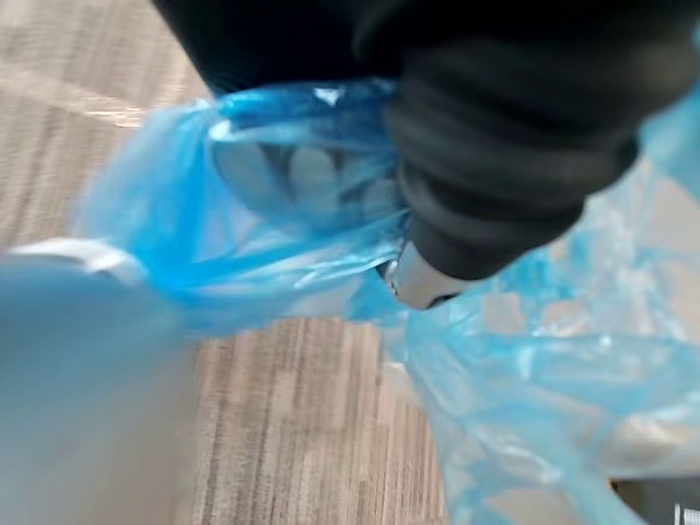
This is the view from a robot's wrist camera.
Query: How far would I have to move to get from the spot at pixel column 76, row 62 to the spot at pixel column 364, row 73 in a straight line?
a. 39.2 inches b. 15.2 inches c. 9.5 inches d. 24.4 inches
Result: d.
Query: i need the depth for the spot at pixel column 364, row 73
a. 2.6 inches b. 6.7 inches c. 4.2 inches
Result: a.
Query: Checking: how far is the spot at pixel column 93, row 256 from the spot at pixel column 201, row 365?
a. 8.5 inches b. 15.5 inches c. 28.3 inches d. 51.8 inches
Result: b.
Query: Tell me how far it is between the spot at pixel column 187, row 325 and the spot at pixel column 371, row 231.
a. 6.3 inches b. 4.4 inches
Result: b.
